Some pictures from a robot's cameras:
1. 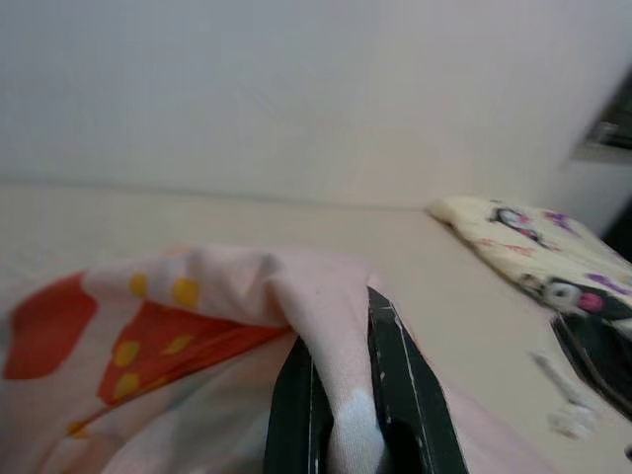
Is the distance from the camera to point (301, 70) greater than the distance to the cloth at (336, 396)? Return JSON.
{"result": true}
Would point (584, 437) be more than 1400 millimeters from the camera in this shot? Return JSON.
{"result": false}
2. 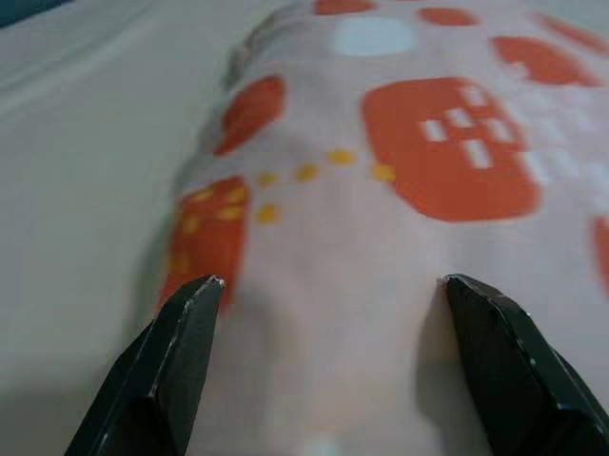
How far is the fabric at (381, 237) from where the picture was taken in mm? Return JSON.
{"result_mm": 117}
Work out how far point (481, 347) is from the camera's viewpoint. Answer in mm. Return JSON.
{"result_mm": 89}
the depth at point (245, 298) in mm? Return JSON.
{"result_mm": 108}
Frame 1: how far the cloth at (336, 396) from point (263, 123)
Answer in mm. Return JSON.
{"result_mm": 878}
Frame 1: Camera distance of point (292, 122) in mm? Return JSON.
{"result_mm": 913}
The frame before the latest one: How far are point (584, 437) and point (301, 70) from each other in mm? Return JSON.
{"result_mm": 859}
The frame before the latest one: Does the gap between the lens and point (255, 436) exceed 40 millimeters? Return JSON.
{"result": true}
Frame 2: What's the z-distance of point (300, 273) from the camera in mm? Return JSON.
{"result_mm": 113}
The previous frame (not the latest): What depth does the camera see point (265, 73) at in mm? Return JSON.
{"result_mm": 837}
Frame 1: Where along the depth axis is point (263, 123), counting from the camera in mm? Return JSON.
{"result_mm": 891}
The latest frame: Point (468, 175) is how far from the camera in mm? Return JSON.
{"result_mm": 131}
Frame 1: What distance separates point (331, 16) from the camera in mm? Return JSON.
{"result_mm": 819}
